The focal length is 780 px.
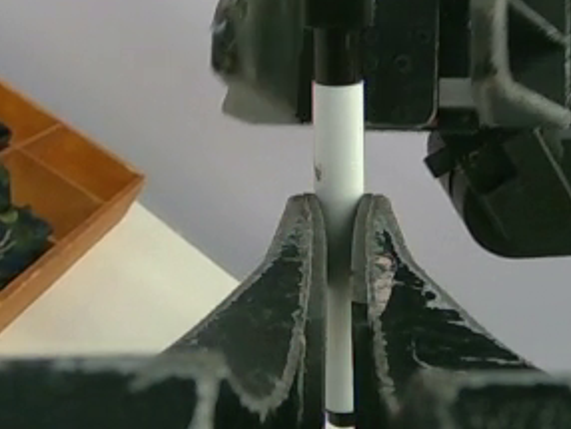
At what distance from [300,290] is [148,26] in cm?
75.3

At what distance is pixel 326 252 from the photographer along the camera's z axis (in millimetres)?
113

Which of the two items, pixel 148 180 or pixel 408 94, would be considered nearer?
pixel 408 94

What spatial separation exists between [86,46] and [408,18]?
67.3 centimetres

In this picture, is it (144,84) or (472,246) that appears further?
(144,84)

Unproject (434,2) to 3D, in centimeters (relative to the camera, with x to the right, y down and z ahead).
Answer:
(4.3, -6.2, 22.0)

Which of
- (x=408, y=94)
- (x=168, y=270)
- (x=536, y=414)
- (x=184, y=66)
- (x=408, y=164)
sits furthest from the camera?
(x=184, y=66)

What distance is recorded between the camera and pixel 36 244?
52.2 cm

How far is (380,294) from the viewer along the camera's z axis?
3.80 inches

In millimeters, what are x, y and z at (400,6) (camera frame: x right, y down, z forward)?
(34, -61, 222)

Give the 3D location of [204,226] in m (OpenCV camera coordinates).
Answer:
(-0.084, 0.011, 0.839)

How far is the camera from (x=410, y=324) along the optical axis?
87mm

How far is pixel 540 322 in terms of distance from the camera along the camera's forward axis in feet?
2.491

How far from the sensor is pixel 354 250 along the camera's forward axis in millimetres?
117

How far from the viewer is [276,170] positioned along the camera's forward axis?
2.631 feet

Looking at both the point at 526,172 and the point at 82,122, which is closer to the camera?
the point at 526,172

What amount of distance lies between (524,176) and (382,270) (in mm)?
219

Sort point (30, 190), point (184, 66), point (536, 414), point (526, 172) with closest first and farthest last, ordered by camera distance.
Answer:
point (536, 414) < point (526, 172) < point (30, 190) < point (184, 66)

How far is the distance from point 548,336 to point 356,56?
2.261 ft

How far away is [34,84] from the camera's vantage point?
863 millimetres

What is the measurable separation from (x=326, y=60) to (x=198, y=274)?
0.608m

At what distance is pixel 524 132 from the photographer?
0.985 ft

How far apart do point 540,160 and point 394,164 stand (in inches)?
18.03
